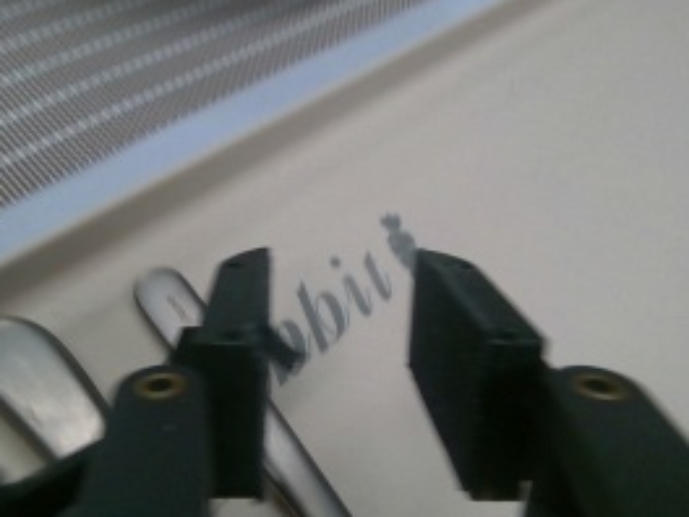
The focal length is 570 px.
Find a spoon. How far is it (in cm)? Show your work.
Location: (30, 379)
Edge pixels: (10, 411), (67, 354)
Apparent size = √((67 - 10)² + (411 - 354)²) = 81 px
Physical size ≈ 1.5 cm
Depth = focal length · physical size / apparent size = 570 · 1.5 / 81 = 10.6 cm
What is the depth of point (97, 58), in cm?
17.2
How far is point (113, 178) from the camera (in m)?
0.15
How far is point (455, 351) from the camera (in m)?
0.09
